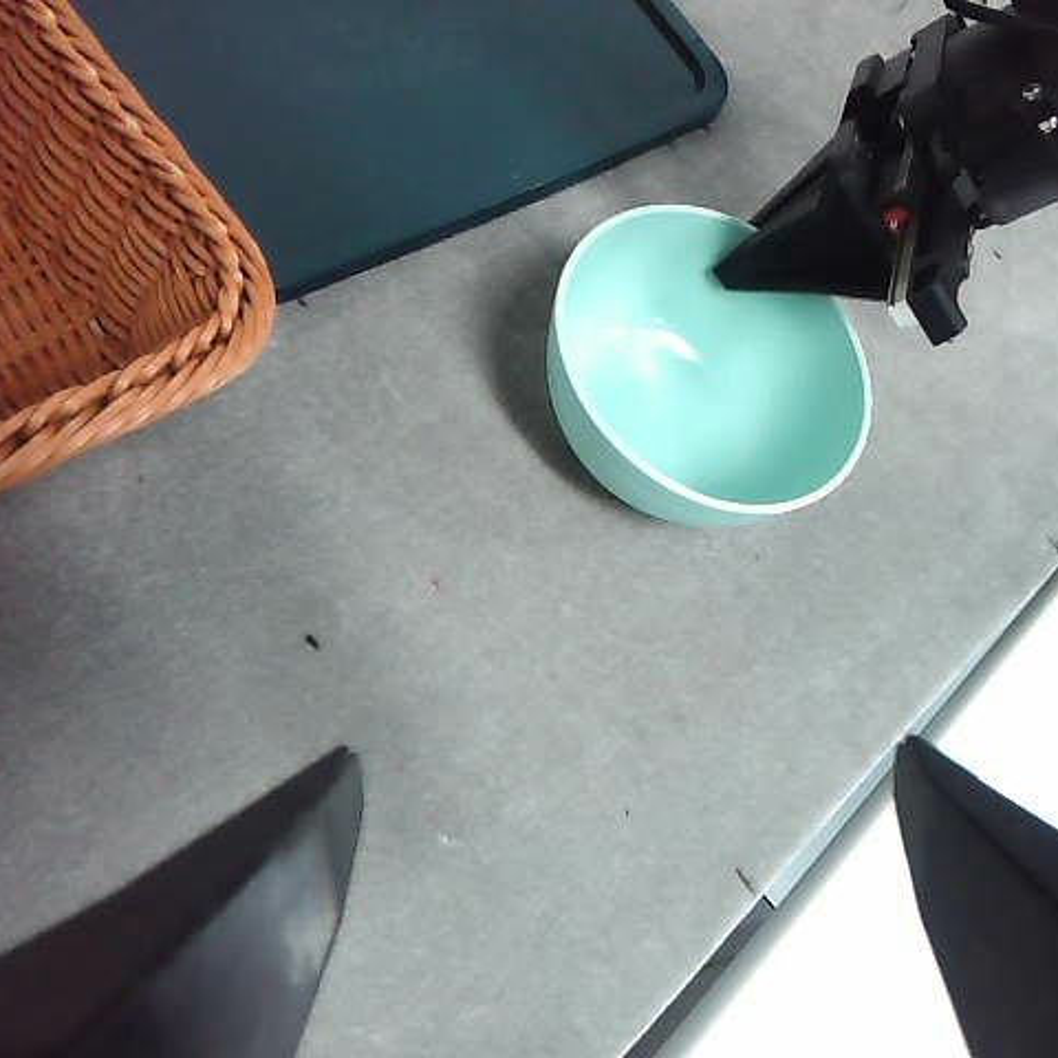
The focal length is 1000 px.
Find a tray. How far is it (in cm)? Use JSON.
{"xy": [395, 111], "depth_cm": 39.4}
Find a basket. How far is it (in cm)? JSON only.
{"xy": [42, 311], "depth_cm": 30.4}
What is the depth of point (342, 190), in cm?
37.0
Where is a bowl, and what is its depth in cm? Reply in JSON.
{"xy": [695, 375], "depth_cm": 40.1}
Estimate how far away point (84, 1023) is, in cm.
7.1
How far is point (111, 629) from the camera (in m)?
0.29
